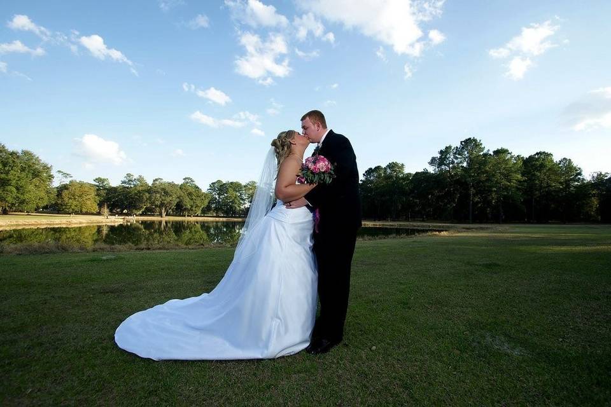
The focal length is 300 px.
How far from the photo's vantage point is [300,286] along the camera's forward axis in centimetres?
361

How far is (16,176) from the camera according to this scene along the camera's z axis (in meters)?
55.4

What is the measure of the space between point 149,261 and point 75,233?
30.5 meters

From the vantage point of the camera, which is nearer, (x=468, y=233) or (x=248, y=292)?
(x=248, y=292)

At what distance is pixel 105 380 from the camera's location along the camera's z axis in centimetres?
273

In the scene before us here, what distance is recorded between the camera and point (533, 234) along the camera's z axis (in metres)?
22.5

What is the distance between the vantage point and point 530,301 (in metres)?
5.25

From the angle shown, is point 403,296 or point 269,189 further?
point 403,296

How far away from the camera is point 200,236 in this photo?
31875 mm

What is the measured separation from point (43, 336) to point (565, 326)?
6.78m

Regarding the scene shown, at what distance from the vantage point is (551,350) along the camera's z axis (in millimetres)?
3359

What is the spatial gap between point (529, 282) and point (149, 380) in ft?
24.6

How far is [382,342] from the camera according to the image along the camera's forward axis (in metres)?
3.61

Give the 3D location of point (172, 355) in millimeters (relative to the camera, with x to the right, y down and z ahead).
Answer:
(-1448, 1649, 3219)

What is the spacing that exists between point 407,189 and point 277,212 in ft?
246

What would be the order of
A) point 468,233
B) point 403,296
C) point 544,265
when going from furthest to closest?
point 468,233 → point 544,265 → point 403,296

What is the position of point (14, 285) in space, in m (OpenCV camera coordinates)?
(-5.87, 1.66, 5.97)

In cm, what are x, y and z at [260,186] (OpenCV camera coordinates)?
(-70, -27, 465)

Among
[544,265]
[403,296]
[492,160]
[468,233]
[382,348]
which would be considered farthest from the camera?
[492,160]

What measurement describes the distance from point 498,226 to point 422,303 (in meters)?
44.5

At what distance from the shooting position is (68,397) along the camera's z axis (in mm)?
2465

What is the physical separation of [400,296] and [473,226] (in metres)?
46.2

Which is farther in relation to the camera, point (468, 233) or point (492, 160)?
point (492, 160)
